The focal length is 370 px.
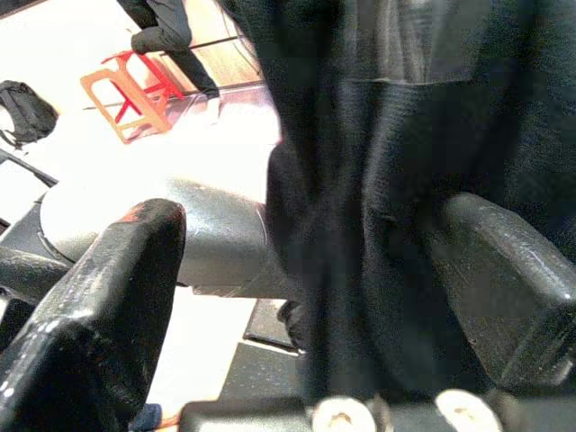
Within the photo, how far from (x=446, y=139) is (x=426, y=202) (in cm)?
1.8

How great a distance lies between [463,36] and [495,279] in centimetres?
4.7

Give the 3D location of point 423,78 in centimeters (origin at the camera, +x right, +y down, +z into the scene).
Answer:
(2.8, -2.7, 7.4)

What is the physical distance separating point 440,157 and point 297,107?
0.140 feet

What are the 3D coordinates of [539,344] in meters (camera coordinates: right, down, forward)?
(0.043, 0.023, 0.061)

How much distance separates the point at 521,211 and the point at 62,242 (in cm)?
25.2

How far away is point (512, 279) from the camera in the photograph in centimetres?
6.5

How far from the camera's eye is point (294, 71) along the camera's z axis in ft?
0.323

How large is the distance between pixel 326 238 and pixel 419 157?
2.36 inches

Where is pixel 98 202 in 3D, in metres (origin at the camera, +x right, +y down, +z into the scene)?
(-0.124, -0.006, 0.238)

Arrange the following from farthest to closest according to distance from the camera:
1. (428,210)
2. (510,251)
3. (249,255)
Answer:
(249,255) > (428,210) > (510,251)

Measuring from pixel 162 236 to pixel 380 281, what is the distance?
60mm

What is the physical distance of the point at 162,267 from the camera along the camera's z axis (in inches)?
3.08

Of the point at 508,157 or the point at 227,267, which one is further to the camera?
the point at 227,267

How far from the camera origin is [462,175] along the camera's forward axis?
0.284ft

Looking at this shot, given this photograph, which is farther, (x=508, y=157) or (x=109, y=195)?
(x=109, y=195)

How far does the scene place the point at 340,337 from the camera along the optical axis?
123 millimetres

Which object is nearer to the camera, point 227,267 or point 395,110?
point 395,110

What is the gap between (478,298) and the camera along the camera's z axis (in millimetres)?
76

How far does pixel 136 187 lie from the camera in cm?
23.9

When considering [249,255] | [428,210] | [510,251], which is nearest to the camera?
[510,251]

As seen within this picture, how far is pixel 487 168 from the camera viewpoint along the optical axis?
85 mm

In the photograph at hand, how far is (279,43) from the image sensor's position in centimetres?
9.4
